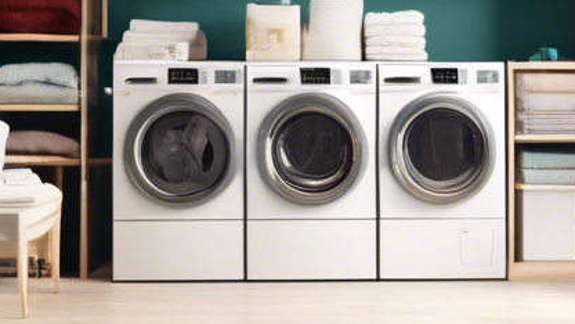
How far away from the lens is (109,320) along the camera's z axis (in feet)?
13.9

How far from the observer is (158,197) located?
4912mm

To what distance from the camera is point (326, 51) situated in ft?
16.3

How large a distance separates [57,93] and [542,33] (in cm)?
254

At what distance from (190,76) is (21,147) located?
3.12ft

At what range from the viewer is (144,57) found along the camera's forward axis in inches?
197

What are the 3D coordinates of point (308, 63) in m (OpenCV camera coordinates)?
(0.11, -0.48, 4.84)

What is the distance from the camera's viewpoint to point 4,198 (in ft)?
14.2

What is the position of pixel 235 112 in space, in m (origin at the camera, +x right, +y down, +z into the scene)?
(-0.24, -0.24, 4.87)

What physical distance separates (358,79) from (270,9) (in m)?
0.58

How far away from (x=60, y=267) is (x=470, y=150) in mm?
2231

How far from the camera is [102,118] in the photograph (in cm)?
557

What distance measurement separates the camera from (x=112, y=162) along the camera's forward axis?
5086 millimetres

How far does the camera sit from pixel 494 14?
209 inches

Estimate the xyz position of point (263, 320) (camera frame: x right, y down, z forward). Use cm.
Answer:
(-9, 63, 411)

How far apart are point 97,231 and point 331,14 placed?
170cm

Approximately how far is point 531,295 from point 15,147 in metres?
2.63

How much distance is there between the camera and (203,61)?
16.5 feet
